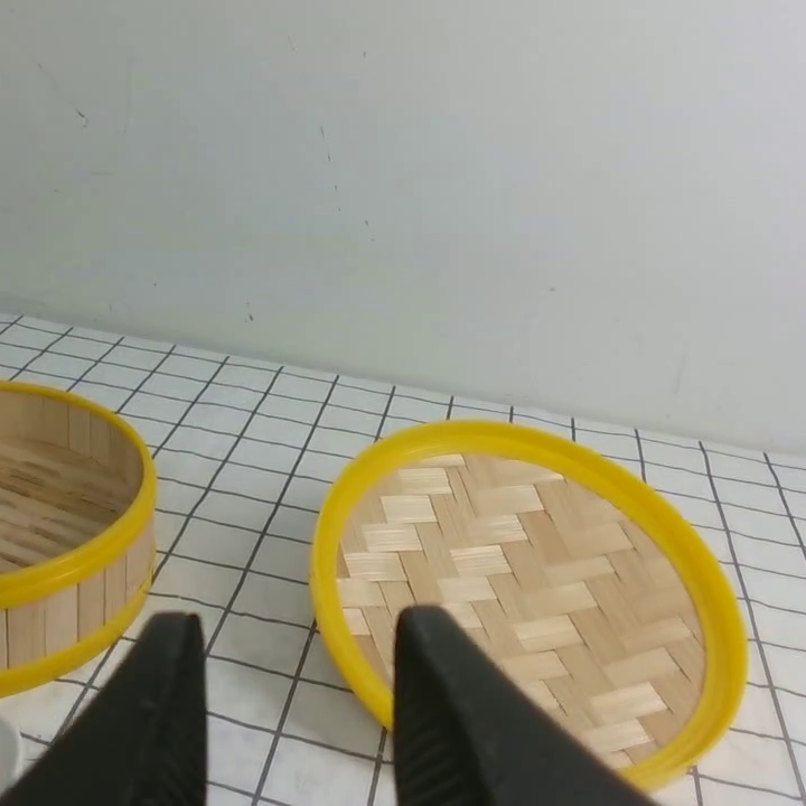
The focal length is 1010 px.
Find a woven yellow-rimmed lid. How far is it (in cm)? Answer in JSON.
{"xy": [485, 522], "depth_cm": 57.3}
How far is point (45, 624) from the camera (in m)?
0.48
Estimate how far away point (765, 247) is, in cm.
72.1
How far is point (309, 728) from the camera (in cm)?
48.5
